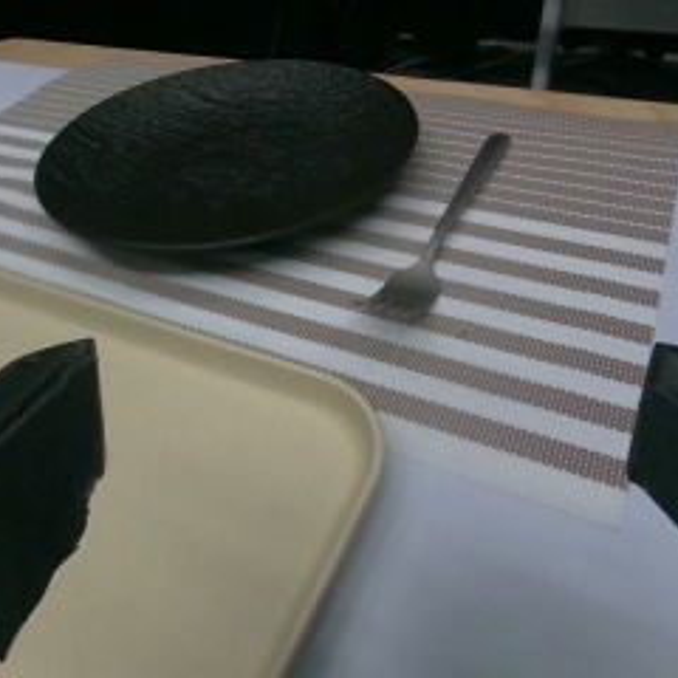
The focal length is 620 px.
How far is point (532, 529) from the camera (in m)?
0.184
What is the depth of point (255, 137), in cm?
36.4
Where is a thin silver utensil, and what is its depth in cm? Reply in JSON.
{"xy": [402, 303], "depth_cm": 26.0}
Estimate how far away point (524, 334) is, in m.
0.241
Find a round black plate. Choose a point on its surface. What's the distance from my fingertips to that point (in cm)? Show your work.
Where the fingertips would meet: pixel (352, 374), depth ≈ 11.2 cm
Round black plate: pixel (233, 153), depth ≈ 35.1 cm
Forward = object depth − fingertip depth = 35.1 − 11.2 = 23.9 cm
Right of the fingertips ≈ -4.9 cm
Down from the fingertips ≈ -11.2 cm
Distance = √(forward² + right² + down²) = √(23.9² + (-4.9)² + (-11.2)²) = 26.8 cm
